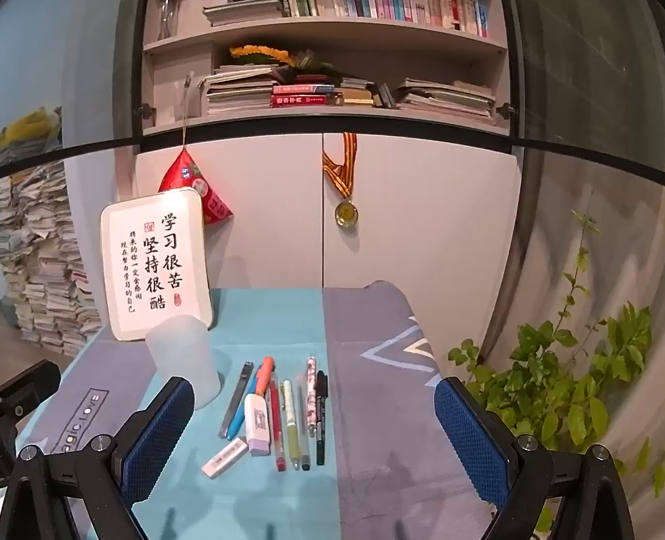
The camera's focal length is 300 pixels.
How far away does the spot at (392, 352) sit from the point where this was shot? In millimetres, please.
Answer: 424 mm
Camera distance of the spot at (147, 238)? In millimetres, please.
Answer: 428 mm
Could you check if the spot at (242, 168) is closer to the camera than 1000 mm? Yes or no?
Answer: Yes
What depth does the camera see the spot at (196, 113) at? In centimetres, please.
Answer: 67.6 cm
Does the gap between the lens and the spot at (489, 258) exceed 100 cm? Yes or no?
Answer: No
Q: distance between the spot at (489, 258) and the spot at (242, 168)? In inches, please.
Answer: 27.9 in
